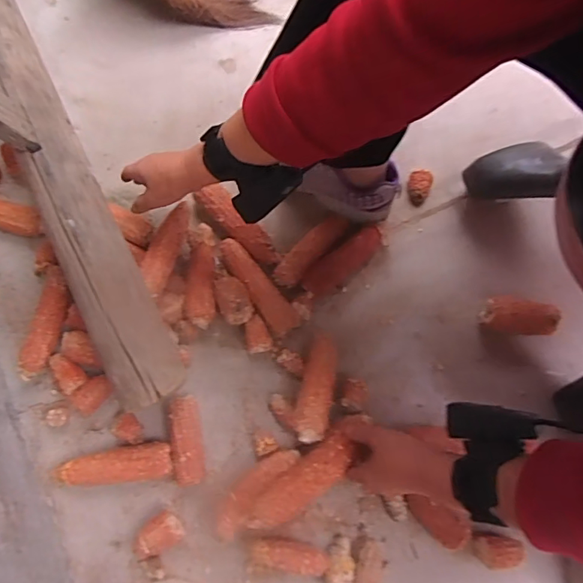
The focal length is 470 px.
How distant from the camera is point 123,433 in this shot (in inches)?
20.83

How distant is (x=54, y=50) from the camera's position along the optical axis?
66.7 cm

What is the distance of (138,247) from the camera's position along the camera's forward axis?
58.3 cm

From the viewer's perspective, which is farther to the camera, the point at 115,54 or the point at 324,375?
the point at 115,54

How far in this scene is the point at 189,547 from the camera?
1.752ft

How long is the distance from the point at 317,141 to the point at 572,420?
0.423m

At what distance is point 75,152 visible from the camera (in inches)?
18.96

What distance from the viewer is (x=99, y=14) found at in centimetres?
69.5

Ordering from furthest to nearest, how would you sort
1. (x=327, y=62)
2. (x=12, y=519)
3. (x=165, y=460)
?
(x=165, y=460)
(x=12, y=519)
(x=327, y=62)

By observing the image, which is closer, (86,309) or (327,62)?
(327,62)

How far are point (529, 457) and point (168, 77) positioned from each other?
2.095 feet

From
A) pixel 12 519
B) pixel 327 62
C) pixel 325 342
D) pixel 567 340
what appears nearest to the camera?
pixel 327 62

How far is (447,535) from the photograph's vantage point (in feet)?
1.802

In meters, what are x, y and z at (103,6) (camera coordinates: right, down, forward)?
(-0.300, -0.451, 0.699)

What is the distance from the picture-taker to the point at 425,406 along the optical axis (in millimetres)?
606

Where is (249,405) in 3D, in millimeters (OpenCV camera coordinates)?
(-57, 138, 582)

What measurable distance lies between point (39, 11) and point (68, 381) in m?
0.584

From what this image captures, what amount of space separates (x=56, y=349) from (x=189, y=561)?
291 millimetres

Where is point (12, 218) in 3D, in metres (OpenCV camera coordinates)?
(-0.362, -0.095, 0.560)

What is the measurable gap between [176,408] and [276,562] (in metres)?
0.194

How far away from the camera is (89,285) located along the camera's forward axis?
0.454 m

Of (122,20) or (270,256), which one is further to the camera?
(122,20)

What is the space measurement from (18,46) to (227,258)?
0.338m
